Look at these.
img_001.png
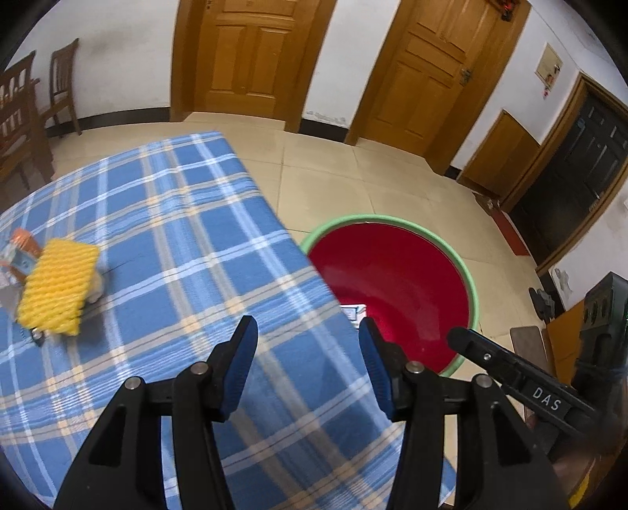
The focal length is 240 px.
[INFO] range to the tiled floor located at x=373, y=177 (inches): 57.4
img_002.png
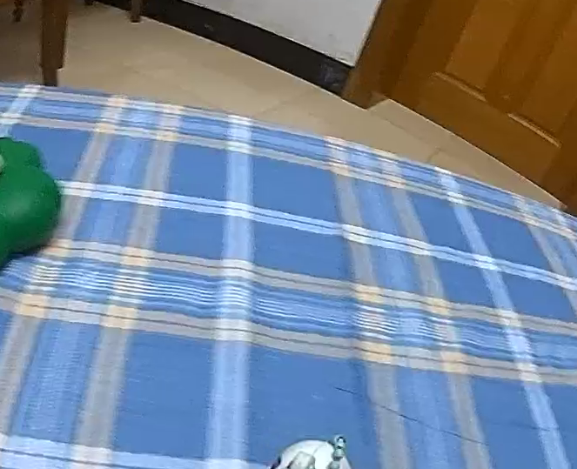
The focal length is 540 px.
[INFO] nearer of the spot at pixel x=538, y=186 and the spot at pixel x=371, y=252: spot at pixel x=371, y=252
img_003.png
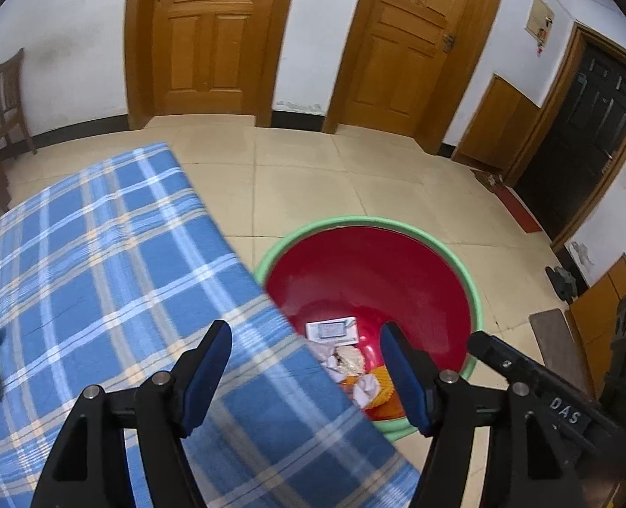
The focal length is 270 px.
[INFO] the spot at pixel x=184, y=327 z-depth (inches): 6.5
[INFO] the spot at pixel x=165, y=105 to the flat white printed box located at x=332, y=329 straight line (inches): 74.6
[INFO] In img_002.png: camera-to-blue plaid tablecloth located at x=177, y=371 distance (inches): 7.8
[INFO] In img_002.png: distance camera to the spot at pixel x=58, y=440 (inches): 6.4
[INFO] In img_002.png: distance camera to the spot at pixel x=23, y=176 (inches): 9.0
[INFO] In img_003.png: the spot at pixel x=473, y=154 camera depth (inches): 74.7
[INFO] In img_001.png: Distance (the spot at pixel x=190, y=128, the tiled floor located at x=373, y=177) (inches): 51.3
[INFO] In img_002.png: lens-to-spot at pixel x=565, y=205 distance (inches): 67.5
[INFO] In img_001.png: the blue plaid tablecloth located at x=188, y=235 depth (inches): 8.0
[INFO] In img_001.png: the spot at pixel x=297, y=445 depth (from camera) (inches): 5.0
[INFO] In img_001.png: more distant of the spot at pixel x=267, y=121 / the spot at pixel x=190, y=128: spot at pixel x=267, y=121
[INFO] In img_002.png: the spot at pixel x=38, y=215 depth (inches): 8.7
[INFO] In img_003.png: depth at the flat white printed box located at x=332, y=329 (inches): 17.8
